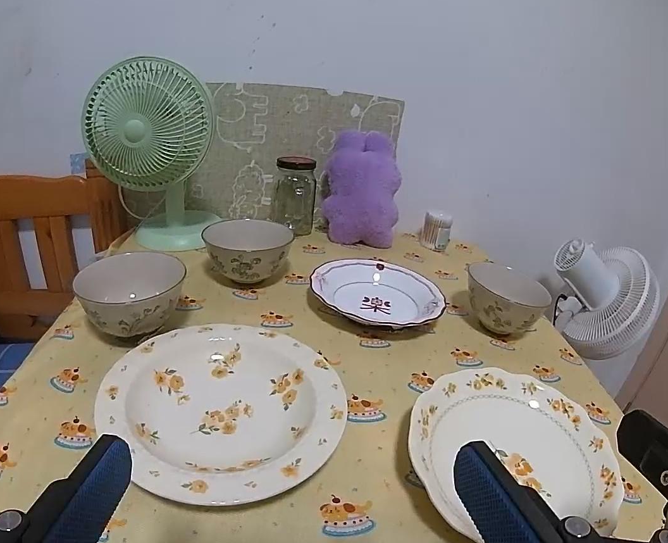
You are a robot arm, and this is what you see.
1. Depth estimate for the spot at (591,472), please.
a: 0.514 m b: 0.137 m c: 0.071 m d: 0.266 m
d
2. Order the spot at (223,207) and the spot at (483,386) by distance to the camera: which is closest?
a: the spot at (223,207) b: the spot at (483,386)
b
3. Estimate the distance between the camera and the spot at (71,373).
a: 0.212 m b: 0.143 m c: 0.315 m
c
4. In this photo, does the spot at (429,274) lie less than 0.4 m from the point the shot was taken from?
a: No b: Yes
a
